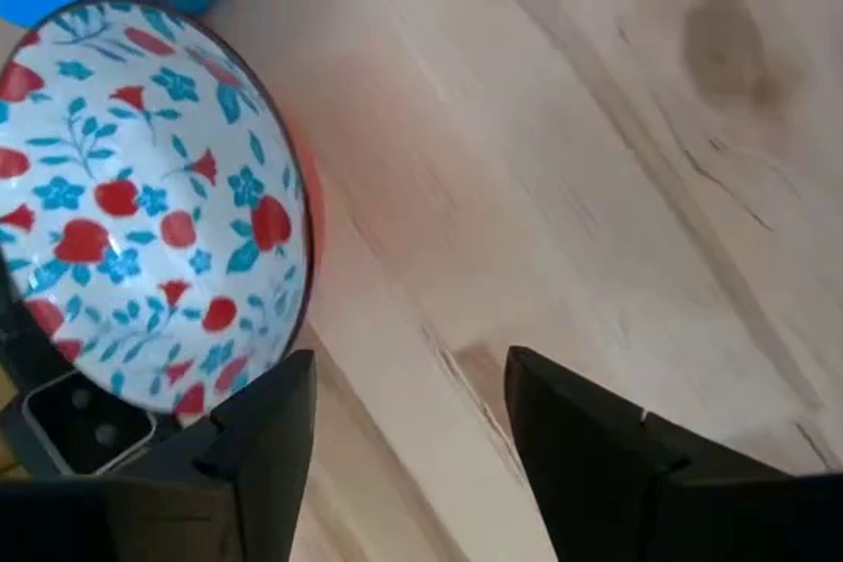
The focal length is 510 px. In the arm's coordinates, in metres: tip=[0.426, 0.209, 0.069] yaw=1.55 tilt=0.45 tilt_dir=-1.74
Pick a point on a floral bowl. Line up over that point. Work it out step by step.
Floral bowl: at (149, 195)
Where the gripper would land: (492, 278)
Gap right in the picture ≈ -0.114 m
Gap up in the picture ≈ 0.027 m
Picture right, in the arm's axes = (cos(yaw), sin(yaw)) = (cos(1.55), sin(1.55)) = (0.021, 1.000)
Picture up, in the arm's axes = (-sin(yaw), cos(yaw)) = (-1.000, 0.021)
Move = gap right * picture right + gap up * picture up = -0.114 * (0.021, 1.000) + 0.027 * (-1.000, 0.021) = (-0.029, -0.113) m
Target = tip + move = (0.426, 0.209) + (-0.029, -0.113) = (0.397, 0.096) m
Distance to move = sqrt((-0.029)^2 + (-0.113)^2) = 0.117 m
Lined up to begin with (within 0.02 m)? 0.117 >= 0.02, so no
